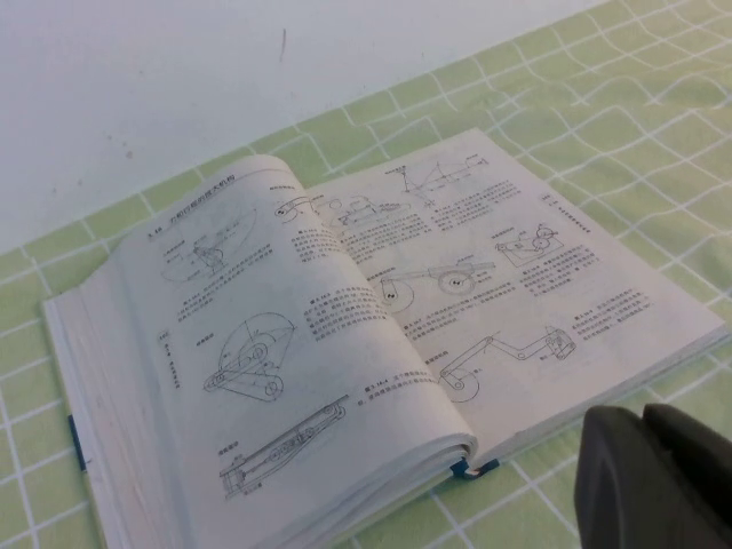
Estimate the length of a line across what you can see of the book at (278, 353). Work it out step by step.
Real span: about 38.3 cm
Endpoints: (77, 444), (586, 215)
Apparent span = sqrt((586 - 77)^2 + (444 - 215)^2) = 558 px
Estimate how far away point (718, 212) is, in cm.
51.3
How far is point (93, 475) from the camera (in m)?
0.410
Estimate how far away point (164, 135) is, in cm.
58.8
